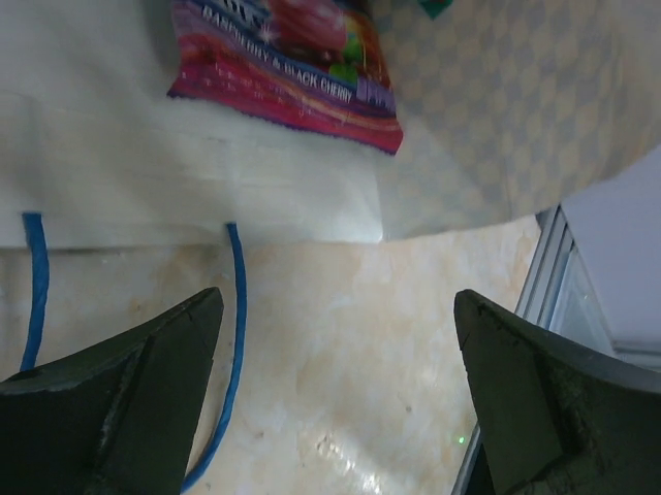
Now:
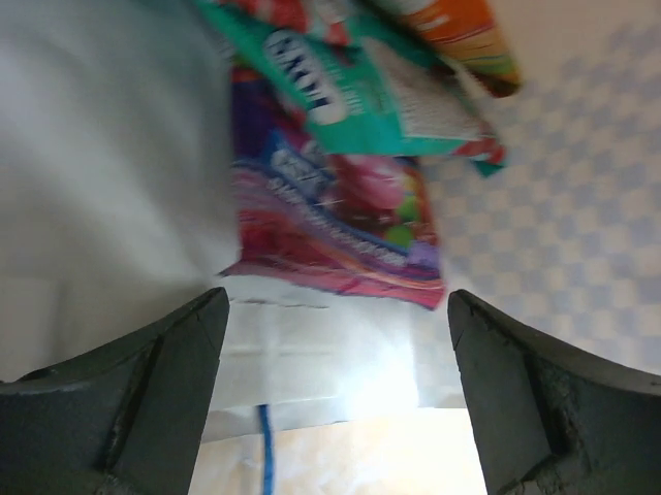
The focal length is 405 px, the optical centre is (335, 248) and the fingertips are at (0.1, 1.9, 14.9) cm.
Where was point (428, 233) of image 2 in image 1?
[378, 75]
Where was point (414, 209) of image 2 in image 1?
[361, 52]
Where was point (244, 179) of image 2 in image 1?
[179, 9]
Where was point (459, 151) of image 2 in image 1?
out of view
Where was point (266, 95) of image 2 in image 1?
out of view
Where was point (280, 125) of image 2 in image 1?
out of view
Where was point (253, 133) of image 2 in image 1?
out of view
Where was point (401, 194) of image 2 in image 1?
[345, 36]
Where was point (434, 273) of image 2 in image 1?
[386, 112]
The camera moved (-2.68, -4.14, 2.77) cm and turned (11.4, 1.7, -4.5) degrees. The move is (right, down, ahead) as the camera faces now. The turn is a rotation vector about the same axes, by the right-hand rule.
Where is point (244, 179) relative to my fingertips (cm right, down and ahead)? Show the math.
Match in image 1: (179, 9)
Lens distortion: small
Without the rotation = (179, 9) rotated by (-11.4, -1.7, 4.5) degrees = (195, 95)
Shift in y = 95 - 179 = -84 px
Pixels from centre = 95 - 248 = -153 px
Depth = (focal length * move down - pixels from centre * move ahead) / shift = (405 * (-4.14) - (-153) * 2.77) / (-84) = (-1676.7 - (-423.81)) / (-84) = -1252.89 / (-84) = 14.9 cm
Right of the camera = (x - centre x) * depth / focal length = (244 - 335) * 14.9 / 405 = -3.3 cm
Down from the camera = (y - centre y) * depth / focal length = (179 - 248) * 14.9 / 405 = -2.5 cm
From the fingertips = (right, down, depth) - fingertips = (-3.3, -2.5, 14.9) - (0.1, 1.9, 14.9) = (-3.4, -4.4, 0.0) cm
Between the fingers? no
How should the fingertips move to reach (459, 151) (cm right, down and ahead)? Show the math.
Match in image 1: out of view, so can't triangulate
Depth by eye ≈ 18.3 cm
Right of the camera = (x - centre x) * depth / focal length = (459 - 335) * 18.3 / 405 = 5.6 cm
Down from the camera = (y - centre y) * depth / focal length = (151 - 248) * 18.3 / 405 = -4.4 cm
From the fingertips = (right, down, depth) - fingertips = (5.6, -4.4, 18.3) - (0.1, 1.9, 14.9) = (5.5, -6.3, 3.4) cm
Between the fingers? no
